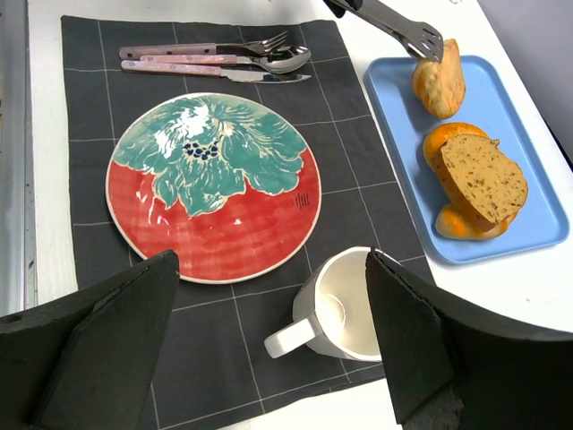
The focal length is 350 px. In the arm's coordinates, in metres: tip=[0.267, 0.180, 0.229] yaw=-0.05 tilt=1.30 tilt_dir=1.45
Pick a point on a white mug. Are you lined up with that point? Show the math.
White mug: pixel (345, 309)
Spot straight below the gripper: (228, 320)
Offset right in the image: about 0.114 m
Offset up in the image: about 0.014 m
Image right, in the arm's axes = (cos(yaw), sin(yaw)) = (cos(-0.05), sin(-0.05)) = (0.999, -0.050)
Image up, in the arm's axes = (-sin(yaw), cos(yaw)) = (0.050, 0.999)
Move = offset right * image right + offset up * image up = 0.114 * (0.999, -0.050) + 0.014 * (0.050, 0.999) = (0.115, 0.008) m
New position = tip + move = (0.267, 0.180) + (0.115, 0.008) = (0.382, 0.188) m
Distance to move = sqrt(0.115^2 + 0.008^2) = 0.115 m
Lined up (within 0.02 m)? 0.115 >= 0.02, so no
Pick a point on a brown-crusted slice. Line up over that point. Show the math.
Brown-crusted slice: pixel (479, 178)
Spot straight below the gripper: (228, 320)
Offset right in the image: about 0.263 m
Offset up in the image: about 0.156 m
Image right, in the arm's axes = (cos(yaw), sin(yaw)) = (cos(-0.05), sin(-0.05)) = (0.999, -0.050)
Image up, in the arm's axes = (-sin(yaw), cos(yaw)) = (0.050, 0.999)
Move = offset right * image right + offset up * image up = 0.263 * (0.999, -0.050) + 0.156 * (0.050, 0.999) = (0.271, 0.143) m
New position = tip + move = (0.267, 0.180) + (0.271, 0.143) = (0.538, 0.323) m
Distance to move = sqrt(0.271^2 + 0.143^2) = 0.306 m
Lined up before moving (within 0.02 m)? 0.306 >= 0.02, so no
